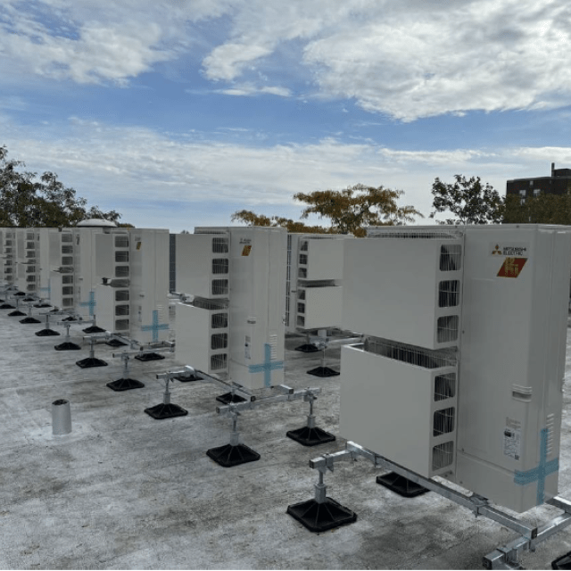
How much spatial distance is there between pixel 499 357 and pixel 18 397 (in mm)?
9236

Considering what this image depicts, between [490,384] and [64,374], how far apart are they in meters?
10.2

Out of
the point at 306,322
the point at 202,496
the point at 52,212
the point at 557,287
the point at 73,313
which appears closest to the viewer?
the point at 557,287

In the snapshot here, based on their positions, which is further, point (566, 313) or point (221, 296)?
point (221, 296)

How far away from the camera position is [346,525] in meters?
6.05

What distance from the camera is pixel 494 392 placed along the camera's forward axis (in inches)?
189

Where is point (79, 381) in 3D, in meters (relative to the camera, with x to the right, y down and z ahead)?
(-4.35, 2.03, 11.93)

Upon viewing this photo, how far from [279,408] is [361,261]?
5.21 m

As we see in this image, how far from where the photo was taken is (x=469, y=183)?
44.8m

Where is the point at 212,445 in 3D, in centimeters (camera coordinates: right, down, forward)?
(-107, 237, 832)

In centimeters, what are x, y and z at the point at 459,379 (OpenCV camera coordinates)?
(157, 85, 511)

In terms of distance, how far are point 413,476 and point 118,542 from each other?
3.01 meters

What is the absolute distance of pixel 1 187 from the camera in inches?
1598

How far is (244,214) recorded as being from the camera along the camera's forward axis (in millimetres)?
42125

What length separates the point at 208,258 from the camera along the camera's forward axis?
8.22m

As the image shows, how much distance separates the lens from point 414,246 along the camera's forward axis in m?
4.96

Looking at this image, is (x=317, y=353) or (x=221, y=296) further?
(x=317, y=353)

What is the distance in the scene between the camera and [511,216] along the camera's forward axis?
39.7 meters

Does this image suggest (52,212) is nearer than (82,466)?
No

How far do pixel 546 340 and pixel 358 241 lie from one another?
190cm

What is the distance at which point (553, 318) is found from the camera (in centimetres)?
461

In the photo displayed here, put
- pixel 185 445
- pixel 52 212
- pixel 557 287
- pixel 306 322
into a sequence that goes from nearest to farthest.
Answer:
pixel 557 287
pixel 185 445
pixel 306 322
pixel 52 212

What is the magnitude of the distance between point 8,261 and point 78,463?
18294 millimetres
